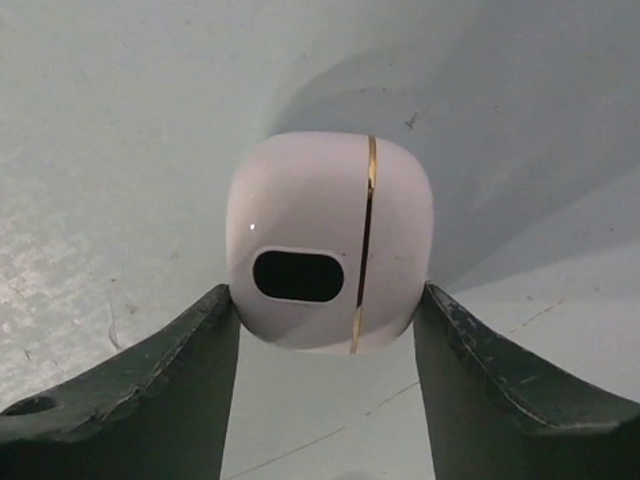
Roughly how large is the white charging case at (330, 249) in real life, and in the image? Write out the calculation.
Physical span ≈ 4.9 cm
Endpoints: (330, 133), (330, 352)
Span in the image = 352 - 133 = 219 px
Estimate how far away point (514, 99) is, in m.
0.13
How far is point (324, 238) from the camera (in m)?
0.12
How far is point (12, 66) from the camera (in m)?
0.12
